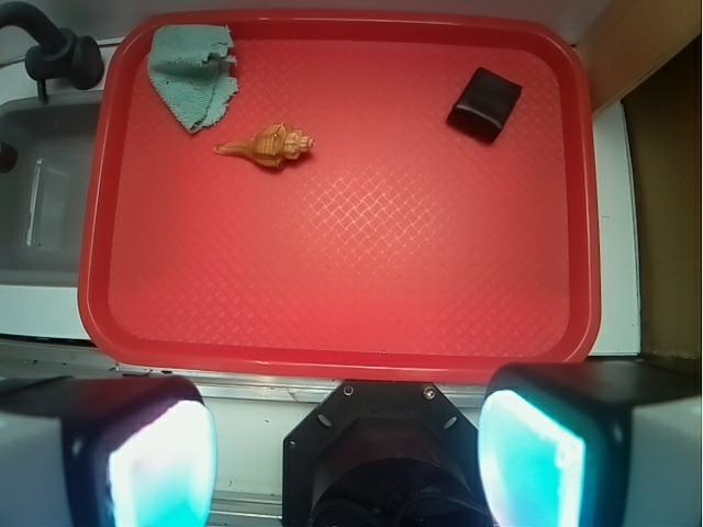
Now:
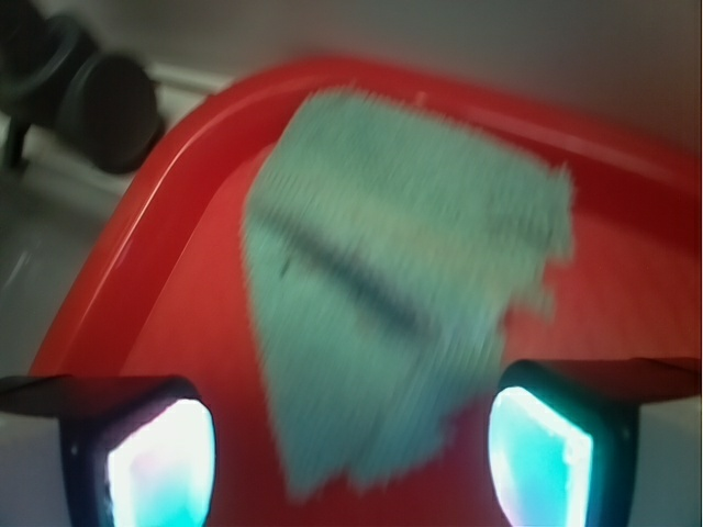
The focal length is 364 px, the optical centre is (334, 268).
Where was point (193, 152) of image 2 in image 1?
[124, 61]
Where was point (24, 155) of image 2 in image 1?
[47, 93]
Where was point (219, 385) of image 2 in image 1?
[159, 126]
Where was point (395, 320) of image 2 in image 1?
[201, 83]
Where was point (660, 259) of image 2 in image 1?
[282, 45]
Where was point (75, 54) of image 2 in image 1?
[72, 40]
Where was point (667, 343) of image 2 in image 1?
[287, 68]
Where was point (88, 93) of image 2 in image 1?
[81, 52]
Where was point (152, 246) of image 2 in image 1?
[122, 94]
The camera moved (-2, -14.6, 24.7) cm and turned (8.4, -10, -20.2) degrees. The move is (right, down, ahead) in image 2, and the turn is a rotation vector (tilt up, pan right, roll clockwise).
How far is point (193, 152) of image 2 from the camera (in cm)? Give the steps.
Same point in image 1: (124, 61)
Lens distortion: too large to triangulate
Depth by eye: about 10.9 cm
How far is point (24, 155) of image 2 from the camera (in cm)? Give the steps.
Same point in image 1: (47, 93)
Lens distortion: too large to triangulate
Depth by eye: about 14.2 cm
